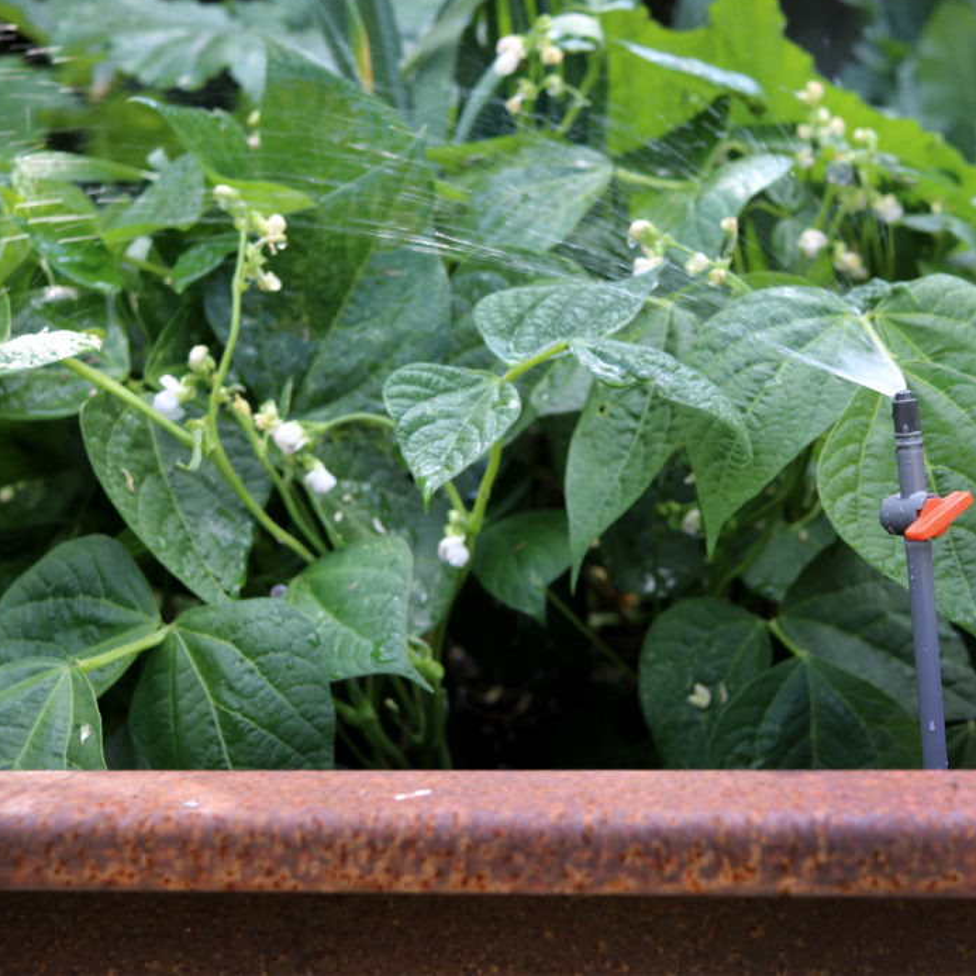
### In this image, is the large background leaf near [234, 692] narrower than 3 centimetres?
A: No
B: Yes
A

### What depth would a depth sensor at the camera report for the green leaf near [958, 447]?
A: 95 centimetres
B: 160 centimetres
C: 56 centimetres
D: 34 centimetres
C

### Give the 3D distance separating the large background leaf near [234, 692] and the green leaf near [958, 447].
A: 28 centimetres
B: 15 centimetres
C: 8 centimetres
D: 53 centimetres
A

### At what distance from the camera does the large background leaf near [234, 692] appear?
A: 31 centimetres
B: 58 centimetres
B

